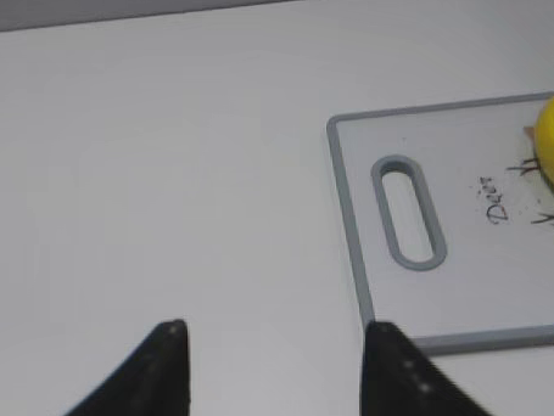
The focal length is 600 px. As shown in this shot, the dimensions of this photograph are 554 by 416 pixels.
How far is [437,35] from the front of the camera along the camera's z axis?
23.58 inches

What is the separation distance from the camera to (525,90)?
1.760 feet

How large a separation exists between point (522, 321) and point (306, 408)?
0.485 feet

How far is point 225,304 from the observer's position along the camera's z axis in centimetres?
41.3

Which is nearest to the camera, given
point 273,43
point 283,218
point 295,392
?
point 295,392

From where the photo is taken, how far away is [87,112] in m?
0.561

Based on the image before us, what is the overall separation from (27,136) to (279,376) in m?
0.332

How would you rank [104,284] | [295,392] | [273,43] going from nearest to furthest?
[295,392] → [104,284] → [273,43]

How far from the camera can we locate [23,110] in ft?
1.869

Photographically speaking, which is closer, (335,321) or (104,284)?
(335,321)

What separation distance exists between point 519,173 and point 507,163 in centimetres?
1.3

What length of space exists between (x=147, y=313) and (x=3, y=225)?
0.155 metres

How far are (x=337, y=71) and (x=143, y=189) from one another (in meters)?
0.222

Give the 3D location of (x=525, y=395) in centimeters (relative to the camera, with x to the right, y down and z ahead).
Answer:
(14.7, 11.1, 36.0)

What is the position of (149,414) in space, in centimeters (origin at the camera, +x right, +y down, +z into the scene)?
(-1.9, 3.0, 8.7)

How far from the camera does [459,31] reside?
60.2 centimetres

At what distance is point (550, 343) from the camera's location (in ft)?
1.249

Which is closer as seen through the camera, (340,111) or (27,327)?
(27,327)

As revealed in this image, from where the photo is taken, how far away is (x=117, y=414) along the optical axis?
8.2 cm

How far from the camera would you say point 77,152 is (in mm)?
525

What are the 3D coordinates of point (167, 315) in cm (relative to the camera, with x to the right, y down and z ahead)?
(-7.6, 7.4, 41.0)

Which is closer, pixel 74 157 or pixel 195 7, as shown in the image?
pixel 74 157

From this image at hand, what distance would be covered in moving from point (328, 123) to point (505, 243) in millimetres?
179
